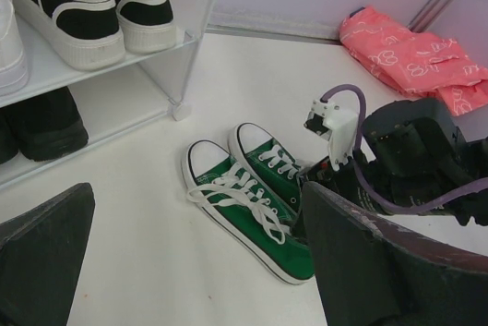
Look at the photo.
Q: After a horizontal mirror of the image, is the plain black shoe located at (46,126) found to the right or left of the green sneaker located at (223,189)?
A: right
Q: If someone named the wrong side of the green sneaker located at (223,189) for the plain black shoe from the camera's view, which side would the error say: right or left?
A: right
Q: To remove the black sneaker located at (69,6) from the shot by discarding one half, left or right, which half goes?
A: left
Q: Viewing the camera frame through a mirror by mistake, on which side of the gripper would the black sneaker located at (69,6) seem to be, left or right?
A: right
